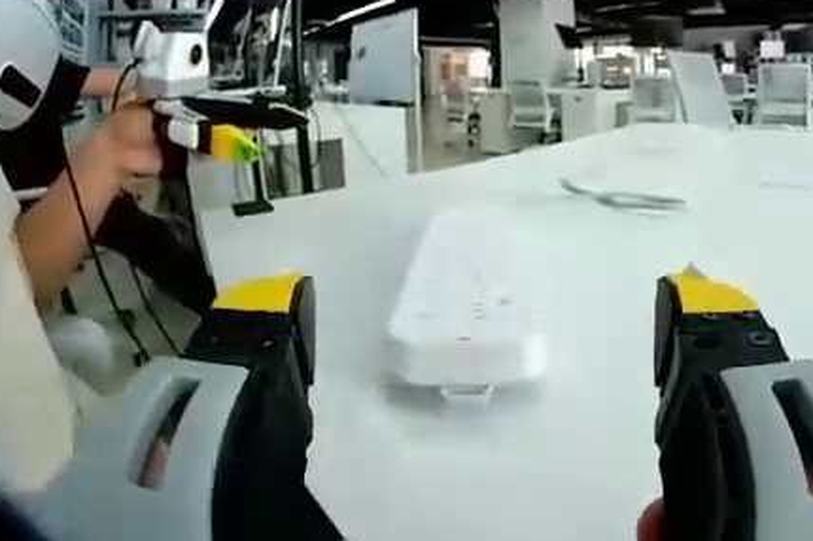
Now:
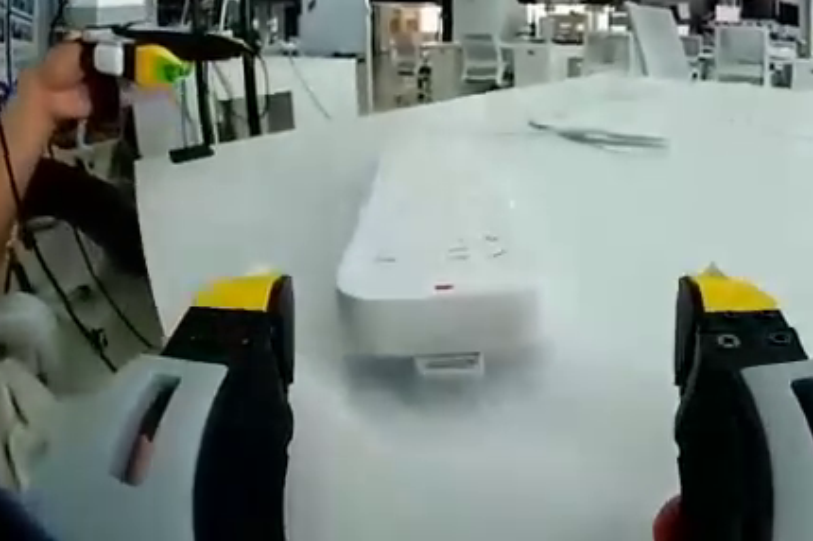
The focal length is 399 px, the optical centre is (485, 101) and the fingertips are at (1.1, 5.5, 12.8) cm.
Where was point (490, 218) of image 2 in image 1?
[517, 282]
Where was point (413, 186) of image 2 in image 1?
[450, 254]
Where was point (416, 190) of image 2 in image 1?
[453, 258]
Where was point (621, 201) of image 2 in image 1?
[632, 265]
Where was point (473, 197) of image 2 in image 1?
[504, 261]
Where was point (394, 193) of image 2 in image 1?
[435, 256]
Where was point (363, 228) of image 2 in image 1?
[408, 288]
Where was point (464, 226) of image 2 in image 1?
[494, 288]
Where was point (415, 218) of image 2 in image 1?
[449, 283]
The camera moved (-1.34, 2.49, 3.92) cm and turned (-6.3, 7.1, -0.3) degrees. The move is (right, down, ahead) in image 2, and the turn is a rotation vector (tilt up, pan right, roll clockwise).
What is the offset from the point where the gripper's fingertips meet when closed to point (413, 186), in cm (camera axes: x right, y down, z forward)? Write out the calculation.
Same point in image 1: (450, 254)
Lens distortion: too large to triangulate
Depth by eye ≈ 20.4 cm
Right of the camera = (x - centre x) × depth / focal length = (413 - 485) × 20.4 / 399 = -3.7 cm
Down from the camera = (y - centre y) × depth / focal length = (186 - 101) × 20.4 / 399 = 4.3 cm
Offset = (right, down, depth) - fingertips = (-3.7, 4.3, 20.4) - (1.1, 5.5, 12.8) = (-4.8, -1.2, 7.6) cm
Would the fingertips close on that exact spot? no
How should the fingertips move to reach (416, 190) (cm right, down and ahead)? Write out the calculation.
Same point in image 1: (453, 258)
Lens distortion: too large to triangulate
Depth by eye ≈ 19.9 cm
Right of the camera = (x - centre x) × depth / focal length = (416 - 485) × 19.9 / 399 = -3.4 cm
Down from the camera = (y - centre y) × depth / focal length = (190 - 101) × 19.9 / 399 = 4.4 cm
Offset = (right, down, depth) - fingertips = (-3.4, 4.4, 19.9) - (1.1, 5.5, 12.8) = (-4.5, -1.1, 7.1) cm
Would the fingertips close on that exact spot? no
